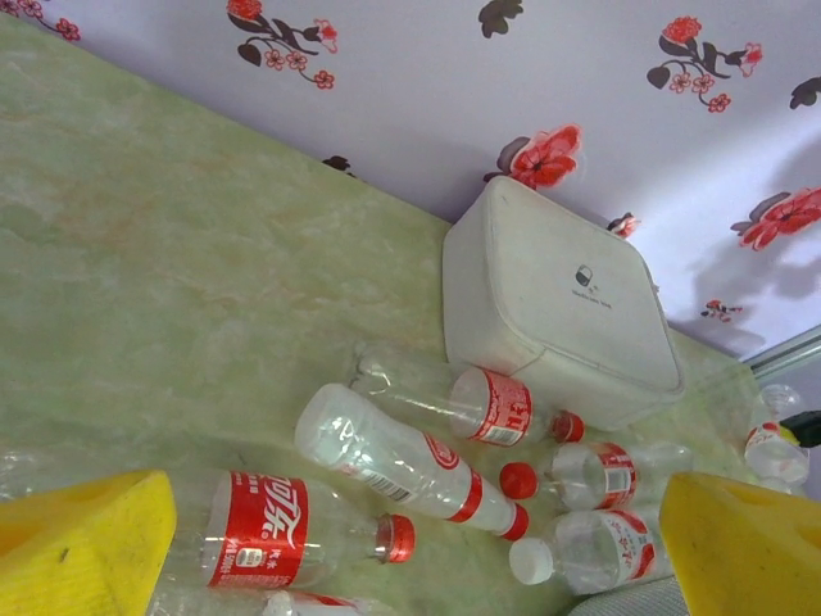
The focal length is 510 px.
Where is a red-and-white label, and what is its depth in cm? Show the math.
Location: (263, 546)
Endpoints: (227, 527), (305, 542)
Apparent size = sqrt((305 - 227)^2 + (542 - 527)^2) = 79 px
Physical size: about 4.4 cm
Distance = focal length * physical size / apparent size = 510 * 4.4 / 79 = 28.4 cm
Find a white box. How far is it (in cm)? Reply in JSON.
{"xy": [552, 302], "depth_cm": 48.7}
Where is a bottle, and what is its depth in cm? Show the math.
Location: (347, 435)
Endpoints: (397, 501), (433, 437)
Apparent size = sqrt((433 - 397)^2 + (501 - 437)^2) = 73 px
Physical size: about 5.2 cm
Distance = focal length * physical size / apparent size = 510 * 5.2 / 73 = 36.3 cm
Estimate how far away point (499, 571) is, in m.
0.407
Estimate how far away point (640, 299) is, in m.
0.580
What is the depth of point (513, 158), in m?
0.580
